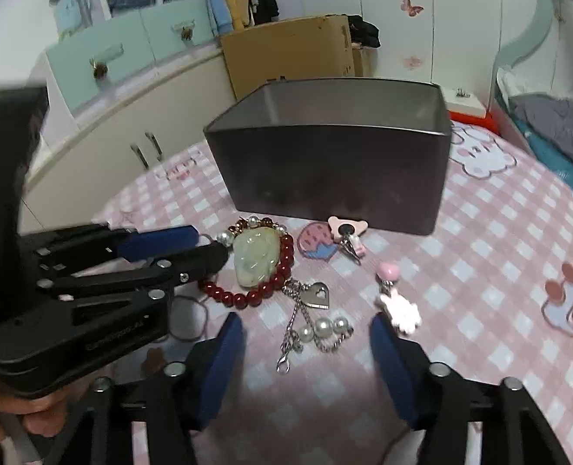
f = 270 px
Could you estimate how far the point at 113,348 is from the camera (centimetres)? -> 7.3 cm
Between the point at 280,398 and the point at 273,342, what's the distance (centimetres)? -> 2.9 cm
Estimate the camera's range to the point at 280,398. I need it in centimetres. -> 10.3 cm
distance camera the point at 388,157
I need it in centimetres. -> 12.2 cm
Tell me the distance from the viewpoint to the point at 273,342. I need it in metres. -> 0.124 m
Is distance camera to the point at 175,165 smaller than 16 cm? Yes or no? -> no
